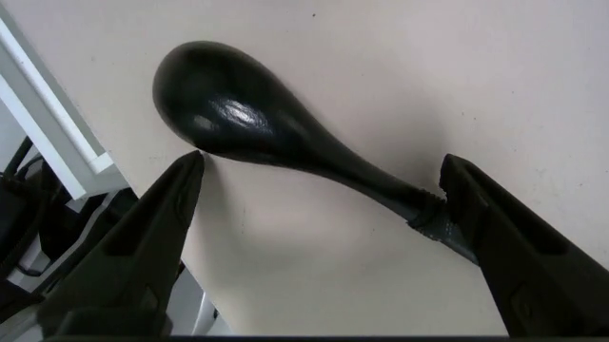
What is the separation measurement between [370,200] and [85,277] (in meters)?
0.100

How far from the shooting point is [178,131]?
0.113 m

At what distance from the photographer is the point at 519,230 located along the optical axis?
8.3cm

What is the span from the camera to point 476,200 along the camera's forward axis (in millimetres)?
97

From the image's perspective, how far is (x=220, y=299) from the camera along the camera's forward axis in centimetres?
13.2

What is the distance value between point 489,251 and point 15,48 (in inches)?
21.84

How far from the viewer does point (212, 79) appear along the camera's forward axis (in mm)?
107

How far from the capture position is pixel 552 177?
138 millimetres

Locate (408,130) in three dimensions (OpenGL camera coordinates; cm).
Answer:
(4.7, 1.8, -13.2)

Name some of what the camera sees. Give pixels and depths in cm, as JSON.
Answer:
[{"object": "glossy black spoon", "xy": [247, 119], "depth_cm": 10.7}]

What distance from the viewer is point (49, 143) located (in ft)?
1.212

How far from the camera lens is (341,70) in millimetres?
129

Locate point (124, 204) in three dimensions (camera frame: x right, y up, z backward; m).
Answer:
(-0.410, -0.078, -0.723)

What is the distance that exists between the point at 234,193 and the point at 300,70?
0.057m

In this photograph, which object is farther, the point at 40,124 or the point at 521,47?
the point at 40,124

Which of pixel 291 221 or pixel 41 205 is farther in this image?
pixel 41 205

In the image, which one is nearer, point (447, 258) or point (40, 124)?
point (447, 258)

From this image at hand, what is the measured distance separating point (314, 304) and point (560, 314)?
90 mm
